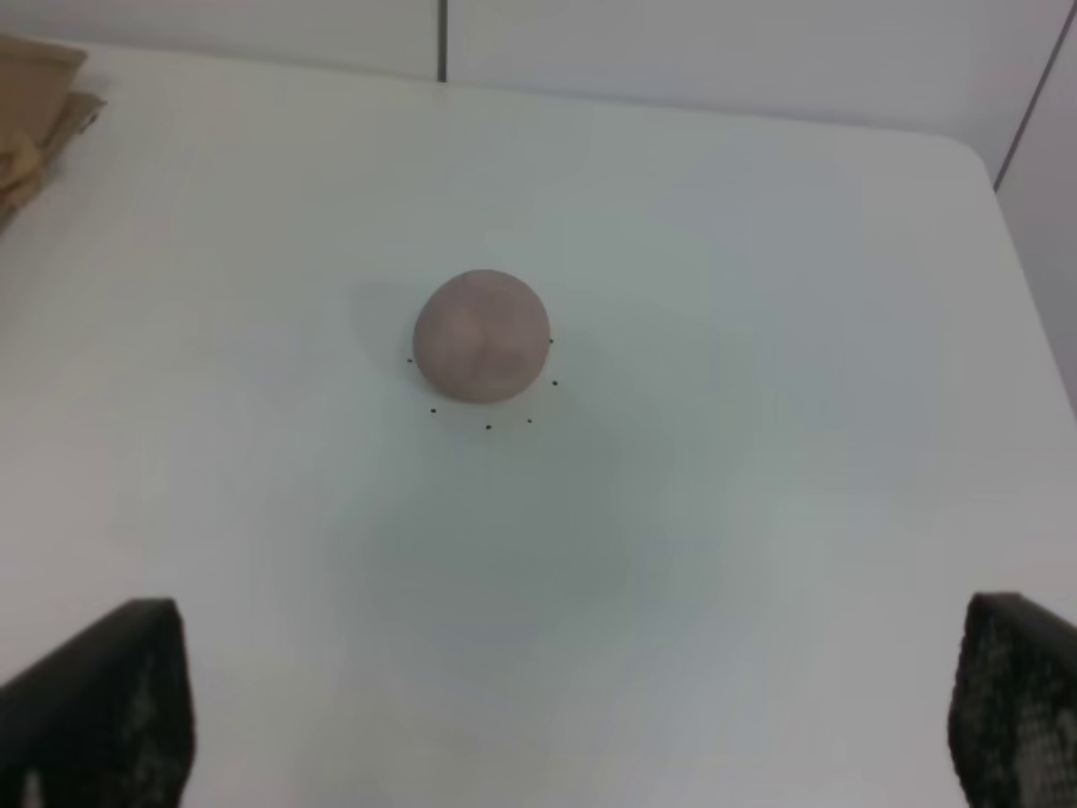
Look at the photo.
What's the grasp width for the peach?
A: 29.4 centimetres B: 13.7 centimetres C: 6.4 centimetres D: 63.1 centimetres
C
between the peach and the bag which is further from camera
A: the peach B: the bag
B
